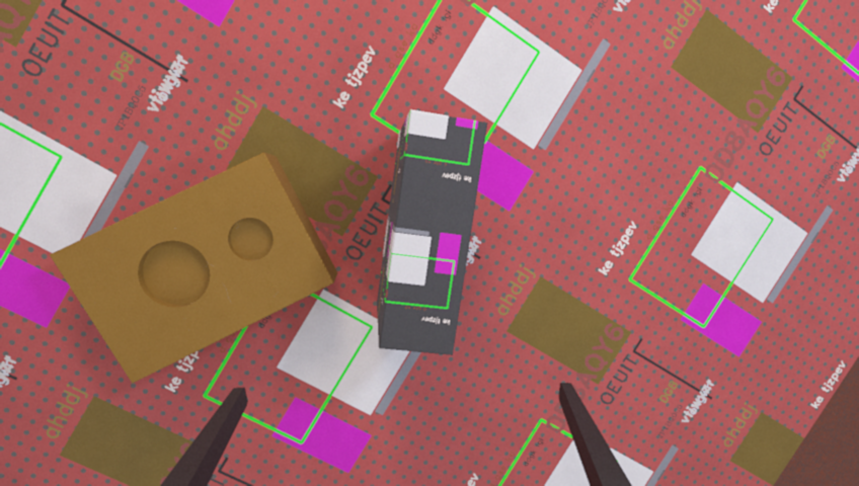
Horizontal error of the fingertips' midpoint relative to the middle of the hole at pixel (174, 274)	12.7 centimeters
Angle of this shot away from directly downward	10°
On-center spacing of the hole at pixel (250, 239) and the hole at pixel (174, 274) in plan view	5.0 centimeters
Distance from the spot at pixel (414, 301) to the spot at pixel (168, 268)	16.0 centimeters
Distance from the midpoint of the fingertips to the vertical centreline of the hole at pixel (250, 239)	8.7 centimeters
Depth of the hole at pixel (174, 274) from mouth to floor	0.6 centimeters
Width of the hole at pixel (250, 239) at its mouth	2.7 centimeters
